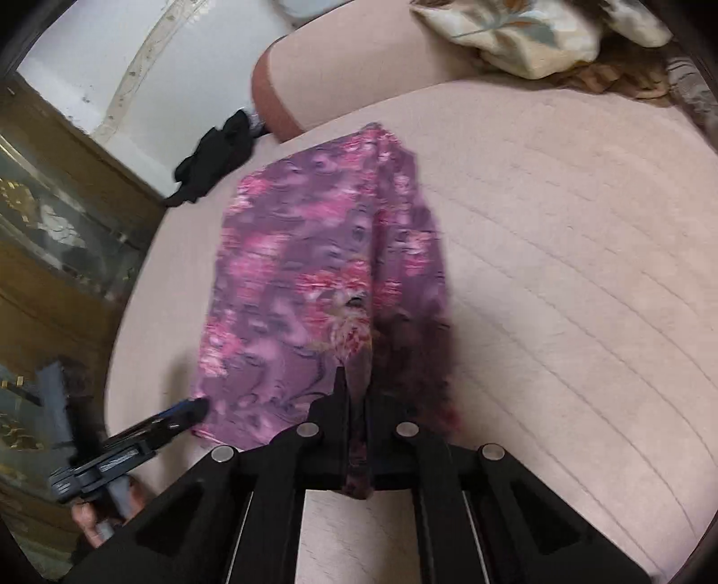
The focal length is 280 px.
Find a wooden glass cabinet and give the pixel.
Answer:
(53, 233)

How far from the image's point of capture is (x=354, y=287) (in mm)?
164

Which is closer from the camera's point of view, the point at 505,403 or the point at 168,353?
the point at 505,403

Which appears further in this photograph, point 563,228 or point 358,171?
point 358,171

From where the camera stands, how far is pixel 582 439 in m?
0.10

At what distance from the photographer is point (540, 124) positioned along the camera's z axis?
0.20m

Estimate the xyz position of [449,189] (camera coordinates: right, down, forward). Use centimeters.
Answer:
(7.7, -9.9, 22.1)

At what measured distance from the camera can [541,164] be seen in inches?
7.30

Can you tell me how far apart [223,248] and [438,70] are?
1.528 ft

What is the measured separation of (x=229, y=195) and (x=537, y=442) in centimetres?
57.4

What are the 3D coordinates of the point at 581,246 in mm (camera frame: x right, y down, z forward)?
(151, -39, 144)

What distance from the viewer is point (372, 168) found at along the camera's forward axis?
203 mm

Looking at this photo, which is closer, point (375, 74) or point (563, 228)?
point (563, 228)

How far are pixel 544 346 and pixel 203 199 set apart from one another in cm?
70.3

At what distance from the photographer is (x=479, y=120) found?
24.6 centimetres

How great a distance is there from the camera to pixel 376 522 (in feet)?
0.43

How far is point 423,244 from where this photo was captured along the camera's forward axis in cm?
18.3

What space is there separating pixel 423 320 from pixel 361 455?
0.304 feet
